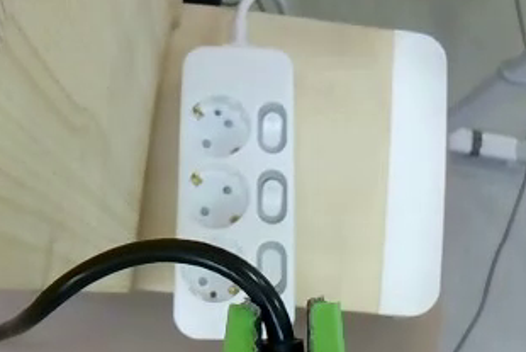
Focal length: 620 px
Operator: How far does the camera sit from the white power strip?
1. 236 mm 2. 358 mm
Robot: 2
